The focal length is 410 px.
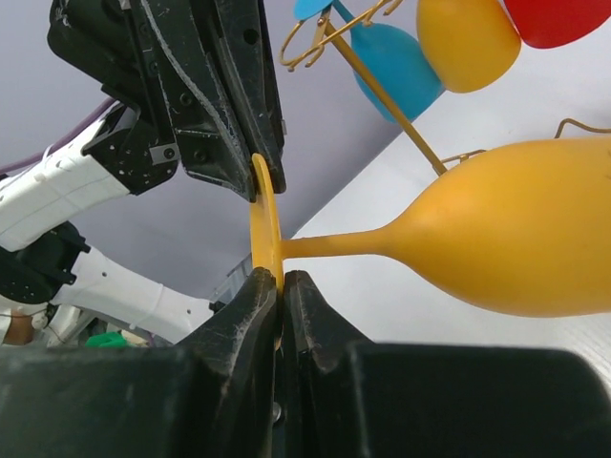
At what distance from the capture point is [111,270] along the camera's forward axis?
495mm

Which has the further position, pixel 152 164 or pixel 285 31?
pixel 285 31

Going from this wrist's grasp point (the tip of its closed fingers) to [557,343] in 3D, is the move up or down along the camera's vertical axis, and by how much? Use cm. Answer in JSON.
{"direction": "down", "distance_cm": 9.5}

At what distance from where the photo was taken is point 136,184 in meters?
0.346

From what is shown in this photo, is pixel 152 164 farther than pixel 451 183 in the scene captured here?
Yes

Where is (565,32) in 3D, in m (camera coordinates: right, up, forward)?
(0.227, 0.172, 0.365)

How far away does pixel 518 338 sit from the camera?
43.5 centimetres

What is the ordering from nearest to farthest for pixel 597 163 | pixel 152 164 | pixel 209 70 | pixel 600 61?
1. pixel 597 163
2. pixel 209 70
3. pixel 152 164
4. pixel 600 61

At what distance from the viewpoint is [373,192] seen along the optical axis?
0.732 meters

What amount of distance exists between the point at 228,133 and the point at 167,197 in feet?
2.108

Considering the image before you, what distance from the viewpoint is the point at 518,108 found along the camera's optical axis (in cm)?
61.1

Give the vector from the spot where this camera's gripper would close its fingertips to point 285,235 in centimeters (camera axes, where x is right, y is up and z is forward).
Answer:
(-3.4, 0.4, 74.1)

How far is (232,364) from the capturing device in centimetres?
6.6

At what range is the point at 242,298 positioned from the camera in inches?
4.27

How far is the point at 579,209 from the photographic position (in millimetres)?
149

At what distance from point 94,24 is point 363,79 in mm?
240

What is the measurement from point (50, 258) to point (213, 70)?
36.6 centimetres

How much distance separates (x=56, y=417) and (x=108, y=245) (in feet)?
2.779

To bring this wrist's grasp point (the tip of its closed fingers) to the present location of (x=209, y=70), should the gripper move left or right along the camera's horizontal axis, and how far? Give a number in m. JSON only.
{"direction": "left", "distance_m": 0.034}

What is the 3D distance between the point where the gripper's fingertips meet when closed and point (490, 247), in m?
0.077

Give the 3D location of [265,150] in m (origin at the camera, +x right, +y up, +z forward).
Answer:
(-0.017, 0.033, 0.171)

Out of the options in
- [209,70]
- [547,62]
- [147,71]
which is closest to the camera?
[209,70]

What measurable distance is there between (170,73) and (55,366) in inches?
7.84

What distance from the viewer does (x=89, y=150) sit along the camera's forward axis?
0.323 meters

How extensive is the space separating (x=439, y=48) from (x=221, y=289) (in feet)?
2.214

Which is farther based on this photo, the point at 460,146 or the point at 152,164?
the point at 460,146

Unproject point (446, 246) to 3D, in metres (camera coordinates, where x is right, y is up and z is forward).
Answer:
(0.054, -0.007, 0.160)
